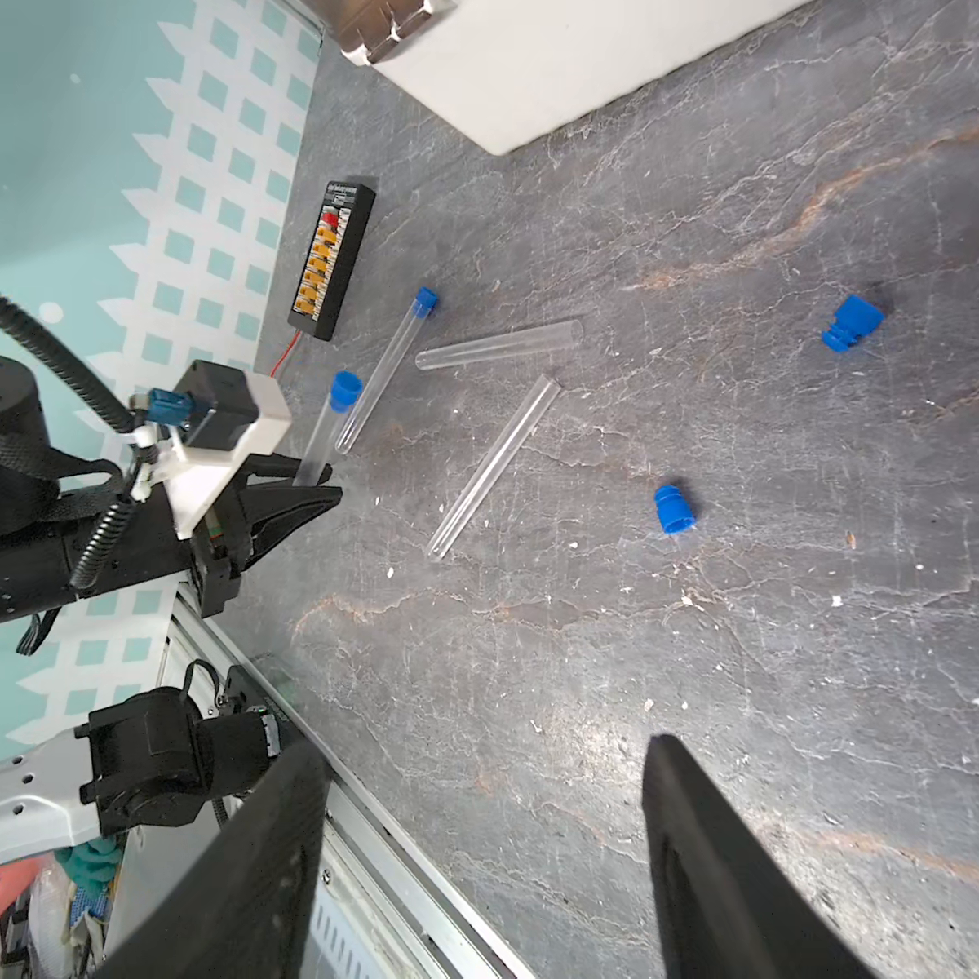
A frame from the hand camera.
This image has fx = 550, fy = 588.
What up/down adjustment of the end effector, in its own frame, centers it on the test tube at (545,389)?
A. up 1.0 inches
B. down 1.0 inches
B
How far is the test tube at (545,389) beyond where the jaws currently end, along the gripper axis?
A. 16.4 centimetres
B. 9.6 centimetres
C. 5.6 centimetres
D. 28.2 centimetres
D
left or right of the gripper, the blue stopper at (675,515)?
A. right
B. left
A
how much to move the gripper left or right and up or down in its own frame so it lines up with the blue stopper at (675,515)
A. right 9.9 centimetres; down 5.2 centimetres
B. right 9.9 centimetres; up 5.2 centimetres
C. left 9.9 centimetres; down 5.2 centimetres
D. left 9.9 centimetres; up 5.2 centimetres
A
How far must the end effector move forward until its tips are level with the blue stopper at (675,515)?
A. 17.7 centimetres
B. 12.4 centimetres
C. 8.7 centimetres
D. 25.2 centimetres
A
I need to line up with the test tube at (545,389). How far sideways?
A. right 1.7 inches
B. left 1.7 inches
A
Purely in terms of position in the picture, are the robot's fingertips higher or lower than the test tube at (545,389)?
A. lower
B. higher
A
